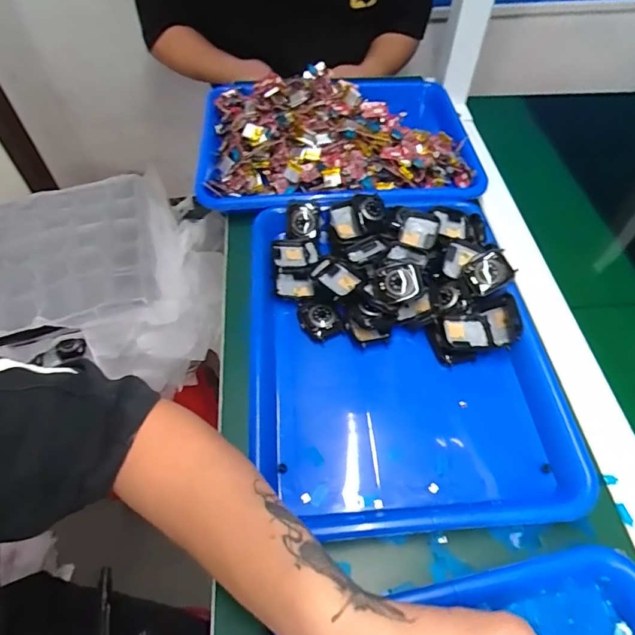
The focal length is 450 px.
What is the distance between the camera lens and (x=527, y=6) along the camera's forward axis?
951 mm

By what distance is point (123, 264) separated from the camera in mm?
645

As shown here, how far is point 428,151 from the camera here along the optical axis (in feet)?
1.701

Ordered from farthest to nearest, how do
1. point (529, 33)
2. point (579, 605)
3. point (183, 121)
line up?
point (183, 121), point (529, 33), point (579, 605)

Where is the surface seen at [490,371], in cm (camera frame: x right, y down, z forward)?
(15.1, 4.7, 39.4)

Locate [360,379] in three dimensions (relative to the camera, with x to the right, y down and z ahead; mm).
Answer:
(39, 55, 402)

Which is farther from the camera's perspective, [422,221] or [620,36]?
[620,36]

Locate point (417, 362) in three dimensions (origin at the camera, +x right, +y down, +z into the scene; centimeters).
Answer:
(9.0, 4.1, 40.8)

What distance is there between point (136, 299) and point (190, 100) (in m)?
0.804

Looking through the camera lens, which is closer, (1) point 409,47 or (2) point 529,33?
(1) point 409,47

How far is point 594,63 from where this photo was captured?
1.149 metres

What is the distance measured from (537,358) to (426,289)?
111 mm

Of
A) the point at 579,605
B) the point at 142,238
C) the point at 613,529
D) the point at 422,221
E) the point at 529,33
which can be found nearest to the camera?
the point at 579,605

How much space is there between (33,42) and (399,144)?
42.75 inches

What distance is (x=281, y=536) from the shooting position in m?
0.247

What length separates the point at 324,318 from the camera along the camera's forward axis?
16.64 inches

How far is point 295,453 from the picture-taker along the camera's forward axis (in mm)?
358

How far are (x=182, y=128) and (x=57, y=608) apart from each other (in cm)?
118.9

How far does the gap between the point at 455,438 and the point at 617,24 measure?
3.968ft

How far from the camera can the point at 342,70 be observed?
32.36 inches

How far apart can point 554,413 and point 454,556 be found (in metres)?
0.137

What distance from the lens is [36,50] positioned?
112.6 centimetres

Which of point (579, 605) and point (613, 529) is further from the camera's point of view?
point (613, 529)
